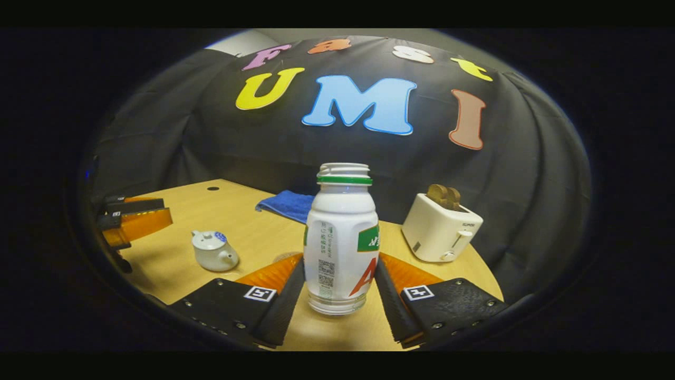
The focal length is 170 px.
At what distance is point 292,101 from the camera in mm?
506

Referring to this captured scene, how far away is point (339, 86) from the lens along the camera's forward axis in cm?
45.1

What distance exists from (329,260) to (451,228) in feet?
0.929

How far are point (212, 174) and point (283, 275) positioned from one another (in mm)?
856

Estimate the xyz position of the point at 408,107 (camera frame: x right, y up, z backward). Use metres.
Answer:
(0.233, 0.348, -0.422)

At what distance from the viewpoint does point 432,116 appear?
1.348 feet

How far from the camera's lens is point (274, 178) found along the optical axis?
0.631m

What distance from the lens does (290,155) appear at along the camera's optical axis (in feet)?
1.905

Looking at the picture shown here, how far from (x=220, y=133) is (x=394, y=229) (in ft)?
2.847

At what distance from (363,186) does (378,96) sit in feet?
1.689

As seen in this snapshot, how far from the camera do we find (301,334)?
0.481 feet

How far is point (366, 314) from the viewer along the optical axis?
7.57 inches

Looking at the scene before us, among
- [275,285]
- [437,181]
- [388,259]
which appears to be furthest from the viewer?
[437,181]

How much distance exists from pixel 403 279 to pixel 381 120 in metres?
0.519

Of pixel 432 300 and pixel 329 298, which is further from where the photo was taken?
pixel 329 298

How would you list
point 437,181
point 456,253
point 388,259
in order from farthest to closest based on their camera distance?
point 437,181 > point 456,253 > point 388,259

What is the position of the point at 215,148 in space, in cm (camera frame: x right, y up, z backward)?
(-57.1, 31.7, -64.7)

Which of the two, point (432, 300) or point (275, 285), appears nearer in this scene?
point (432, 300)

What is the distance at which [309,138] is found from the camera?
540 mm

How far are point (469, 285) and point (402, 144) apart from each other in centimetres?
50.0

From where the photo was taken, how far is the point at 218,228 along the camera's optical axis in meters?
0.342

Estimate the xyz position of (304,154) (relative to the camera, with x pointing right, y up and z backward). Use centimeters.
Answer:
(-10.0, 20.1, -56.5)
